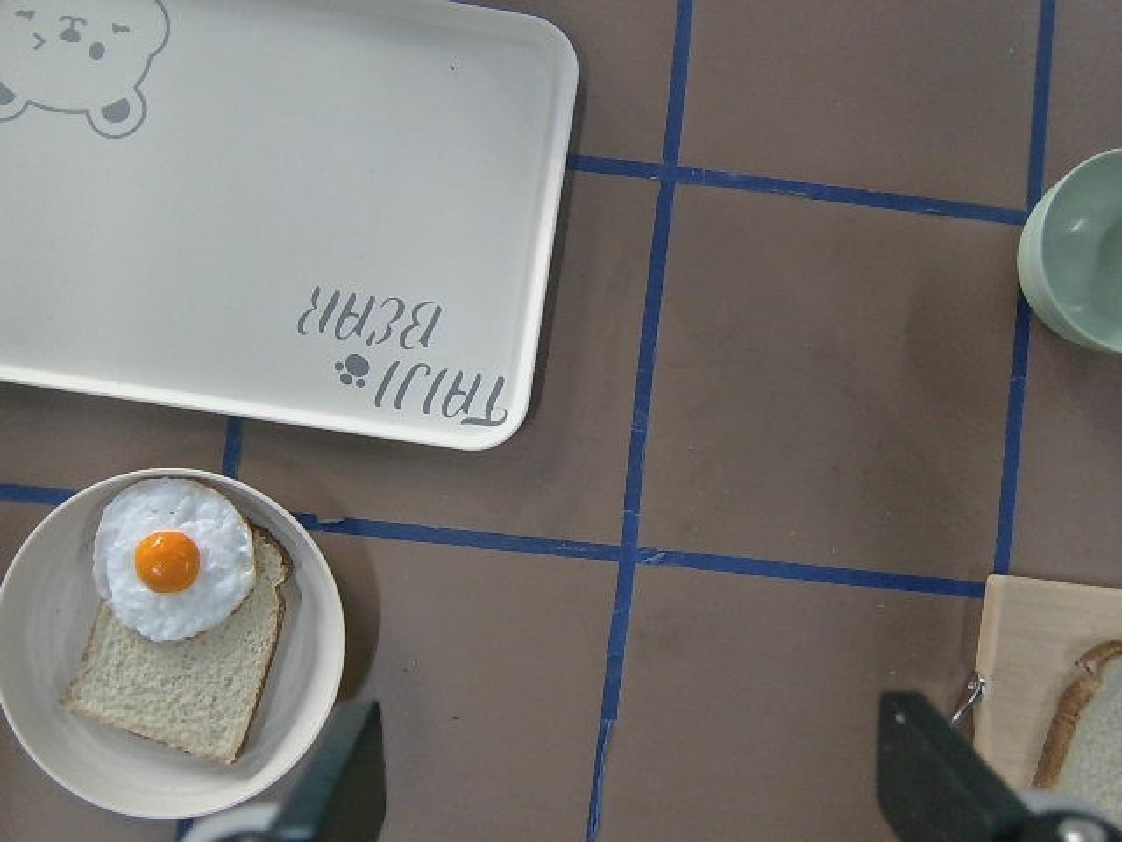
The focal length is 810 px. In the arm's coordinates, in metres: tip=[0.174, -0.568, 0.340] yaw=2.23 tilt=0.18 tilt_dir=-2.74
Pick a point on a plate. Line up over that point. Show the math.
Plate: pixel (123, 772)
Where the gripper would land: (561, 560)
Gap right in the image ~ -0.257 m
Gap up in the image ~ -0.117 m
Image right, in the arm's axes = (cos(yaw), sin(yaw)) = (cos(2.23), sin(2.23)) = (-0.612, 0.790)
Image up, in the arm's axes = (-sin(yaw), cos(yaw)) = (-0.790, -0.612)
Move = gap right * image right + gap up * image up = -0.257 * (-0.612, 0.790) + (-0.117) * (-0.790, -0.612) = (0.250, -0.131) m
Goal = tip + move = (0.174, -0.568) + (0.250, -0.131) = (0.424, -0.699) m
Distance to move = sqrt(0.250**2 + (-0.131)**2) = 0.282 m
Already lined up (within 0.02 m)? 0.282 >= 0.02, so no
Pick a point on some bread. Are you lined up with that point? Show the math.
Bread: pixel (184, 693)
Where the gripper would land: (561, 560)
Gap right in the image ~ -0.218 m
Gap up in the image ~ -0.071 m
Image right, in the arm's axes = (cos(yaw), sin(yaw)) = (cos(2.23), sin(2.23)) = (-0.612, 0.790)
Image up, in the arm's axes = (-sin(yaw), cos(yaw)) = (-0.790, -0.612)
Move = gap right * image right + gap up * image up = -0.218 * (-0.612, 0.790) + (-0.071) * (-0.790, -0.612) = (0.190, -0.129) m
Goal = tip + move = (0.174, -0.568) + (0.190, -0.129) = (0.364, -0.697) m
Distance to move = sqrt(0.190**2 + (-0.129)**2) = 0.230 m
Lined up (within 0.02 m)? 0.230 >= 0.02, so no
